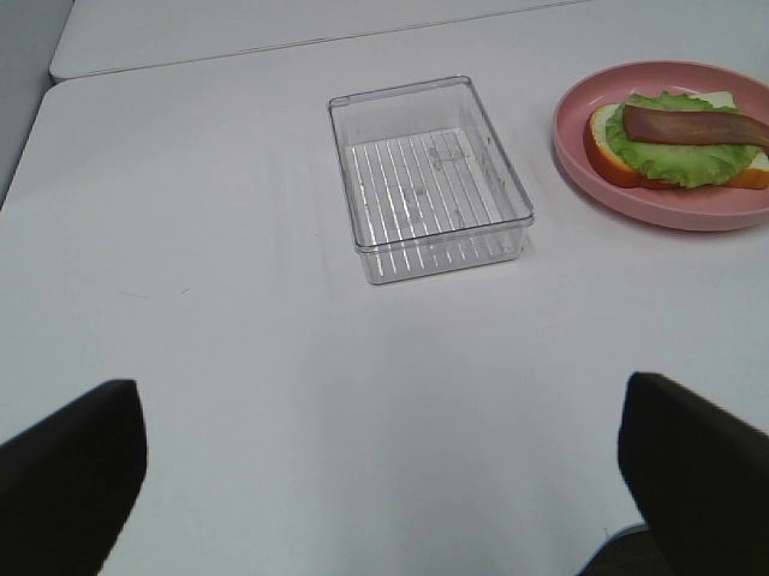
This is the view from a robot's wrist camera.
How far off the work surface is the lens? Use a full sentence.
The lens's height over the work surface is 0.361 m.
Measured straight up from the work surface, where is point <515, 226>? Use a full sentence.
Measured up from the work surface, point <515, 226> is at 0.044 m.
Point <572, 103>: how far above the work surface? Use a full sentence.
Point <572, 103> is 0.020 m above the work surface.
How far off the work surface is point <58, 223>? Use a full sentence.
Relative to the work surface, the height of point <58, 223> is 0.000 m.
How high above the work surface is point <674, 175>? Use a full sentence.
Measured up from the work surface, point <674, 175> is at 0.025 m.
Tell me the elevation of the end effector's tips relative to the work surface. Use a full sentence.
To bring its tips level with the work surface, the hand must descend 0.248 m.
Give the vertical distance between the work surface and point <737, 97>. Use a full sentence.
Measured up from the work surface, point <737, 97> is at 0.020 m.
